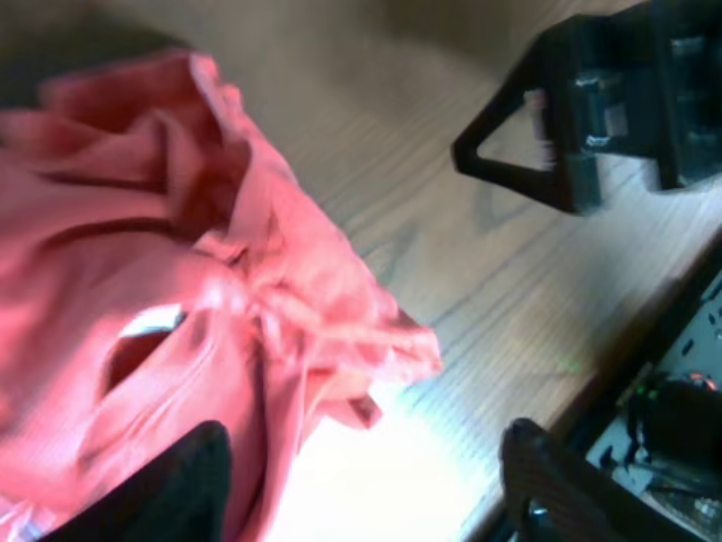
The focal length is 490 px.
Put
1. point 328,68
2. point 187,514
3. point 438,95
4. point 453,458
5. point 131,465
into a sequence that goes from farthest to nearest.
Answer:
point 453,458
point 438,95
point 328,68
point 131,465
point 187,514

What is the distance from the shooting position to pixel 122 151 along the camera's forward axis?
0.557 feet

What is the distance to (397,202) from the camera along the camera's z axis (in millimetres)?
299

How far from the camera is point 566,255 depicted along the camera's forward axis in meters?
0.358

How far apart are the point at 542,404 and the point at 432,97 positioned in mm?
231

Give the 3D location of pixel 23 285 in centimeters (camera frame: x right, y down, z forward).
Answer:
(-10.7, 0.5, 15.5)

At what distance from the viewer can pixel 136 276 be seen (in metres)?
0.153

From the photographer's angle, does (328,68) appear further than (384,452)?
No

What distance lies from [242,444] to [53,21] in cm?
20.8

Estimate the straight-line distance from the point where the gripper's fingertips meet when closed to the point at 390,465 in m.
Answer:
0.233

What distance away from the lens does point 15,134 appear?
6.67 inches

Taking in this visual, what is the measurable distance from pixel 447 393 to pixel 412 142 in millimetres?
164

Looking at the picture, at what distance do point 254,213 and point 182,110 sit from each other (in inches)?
2.04

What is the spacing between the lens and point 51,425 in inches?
5.96

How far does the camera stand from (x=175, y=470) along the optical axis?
0.232 ft

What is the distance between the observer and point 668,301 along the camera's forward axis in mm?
408

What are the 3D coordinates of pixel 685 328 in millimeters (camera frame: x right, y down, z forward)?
(252, 45, 374)

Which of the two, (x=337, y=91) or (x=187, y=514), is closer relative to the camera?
(x=187, y=514)

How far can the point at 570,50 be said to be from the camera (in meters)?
0.167

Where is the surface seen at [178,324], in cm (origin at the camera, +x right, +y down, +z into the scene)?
(-6.0, 1.7, 16.0)

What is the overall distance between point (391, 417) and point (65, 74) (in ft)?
0.835

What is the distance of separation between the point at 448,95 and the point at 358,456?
0.763 feet

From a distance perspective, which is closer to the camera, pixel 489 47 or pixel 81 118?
pixel 81 118

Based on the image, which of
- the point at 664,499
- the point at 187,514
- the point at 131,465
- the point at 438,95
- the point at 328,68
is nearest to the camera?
the point at 187,514

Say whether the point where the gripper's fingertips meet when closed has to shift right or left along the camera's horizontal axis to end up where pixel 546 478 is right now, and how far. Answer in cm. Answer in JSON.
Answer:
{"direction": "right", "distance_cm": 2.8}

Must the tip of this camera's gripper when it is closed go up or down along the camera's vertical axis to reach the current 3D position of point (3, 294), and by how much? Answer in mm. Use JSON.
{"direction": "up", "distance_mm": 27}

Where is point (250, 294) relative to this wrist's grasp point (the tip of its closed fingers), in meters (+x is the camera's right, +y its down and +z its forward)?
(-0.039, -0.026, 0.077)
